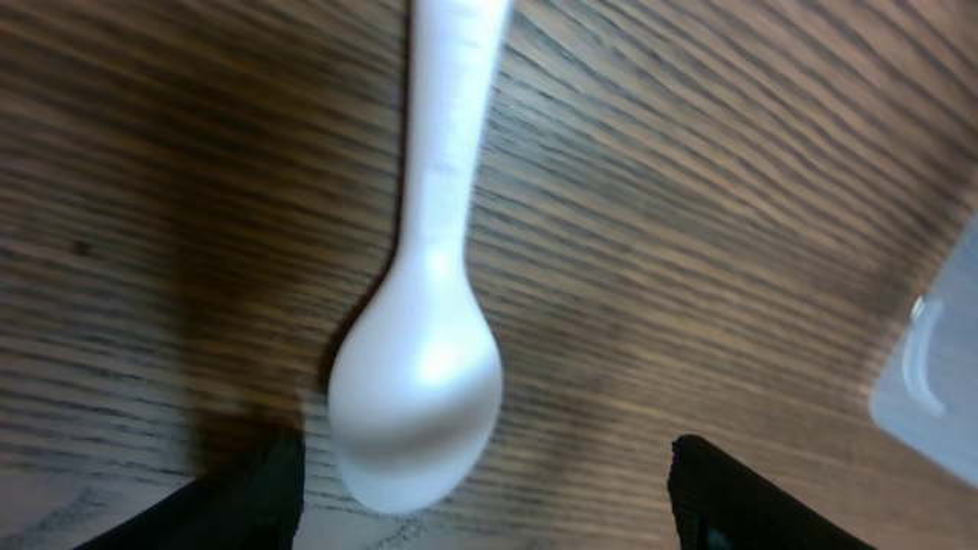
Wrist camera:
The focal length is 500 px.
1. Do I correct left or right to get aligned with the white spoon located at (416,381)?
left
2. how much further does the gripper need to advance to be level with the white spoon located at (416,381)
0.9 centimeters
